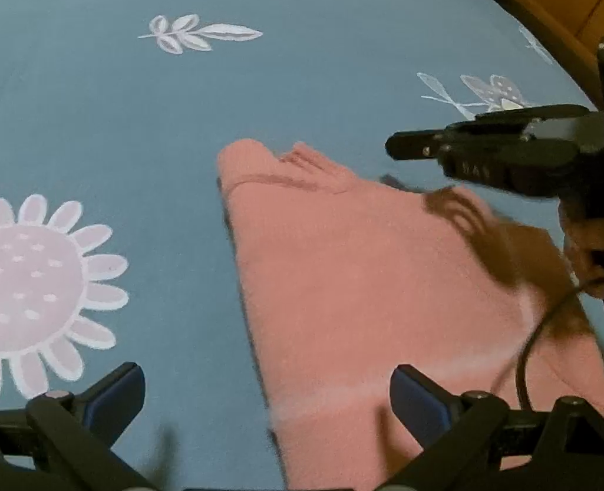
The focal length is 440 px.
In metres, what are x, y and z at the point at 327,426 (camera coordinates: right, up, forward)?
(0.012, -0.079, 0.181)

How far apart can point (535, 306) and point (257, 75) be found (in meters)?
0.30

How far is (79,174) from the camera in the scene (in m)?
0.27

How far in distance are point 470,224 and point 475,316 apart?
8.3cm

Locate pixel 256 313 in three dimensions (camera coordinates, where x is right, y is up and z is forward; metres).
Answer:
(-0.023, -0.035, 0.220)

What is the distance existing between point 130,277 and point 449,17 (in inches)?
26.37

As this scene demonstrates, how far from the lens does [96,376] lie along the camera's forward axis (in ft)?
0.66

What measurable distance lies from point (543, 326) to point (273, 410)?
0.18 meters

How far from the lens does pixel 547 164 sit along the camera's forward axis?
193mm

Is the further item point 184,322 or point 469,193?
point 469,193

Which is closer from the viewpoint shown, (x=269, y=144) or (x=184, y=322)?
(x=184, y=322)

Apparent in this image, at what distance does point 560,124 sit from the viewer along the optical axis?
0.23m

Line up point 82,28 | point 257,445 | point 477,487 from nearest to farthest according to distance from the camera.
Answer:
1. point 477,487
2. point 257,445
3. point 82,28

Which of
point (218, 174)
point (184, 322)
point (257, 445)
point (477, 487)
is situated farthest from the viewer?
point (218, 174)

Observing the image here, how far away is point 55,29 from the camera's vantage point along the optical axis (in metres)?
0.35

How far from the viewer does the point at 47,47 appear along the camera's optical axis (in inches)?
13.16

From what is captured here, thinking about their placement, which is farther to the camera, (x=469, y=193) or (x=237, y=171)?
(x=469, y=193)

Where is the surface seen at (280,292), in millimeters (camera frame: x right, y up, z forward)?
(-11, -24, 222)

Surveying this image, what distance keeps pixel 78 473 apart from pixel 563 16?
1003mm

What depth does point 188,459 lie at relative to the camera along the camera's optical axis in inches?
7.59

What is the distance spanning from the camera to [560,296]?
27.1 centimetres

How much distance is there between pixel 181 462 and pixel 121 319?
0.277ft

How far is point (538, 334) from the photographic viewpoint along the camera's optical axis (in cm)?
24.1
